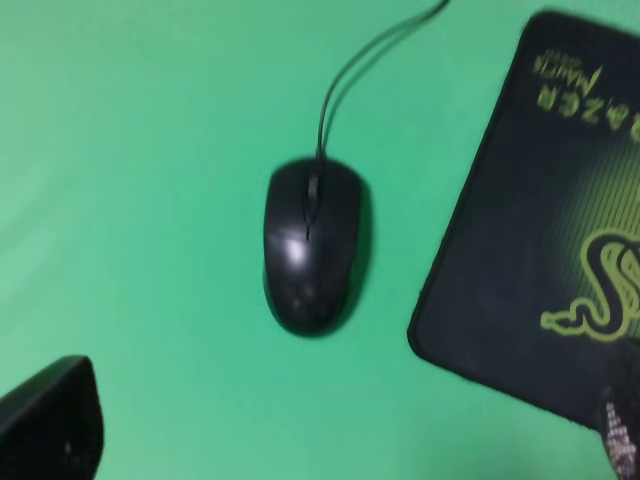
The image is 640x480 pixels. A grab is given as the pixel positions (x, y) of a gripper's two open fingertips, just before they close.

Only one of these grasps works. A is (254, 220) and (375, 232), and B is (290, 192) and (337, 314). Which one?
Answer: A

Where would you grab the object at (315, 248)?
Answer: [[251, 244], [375, 248]]

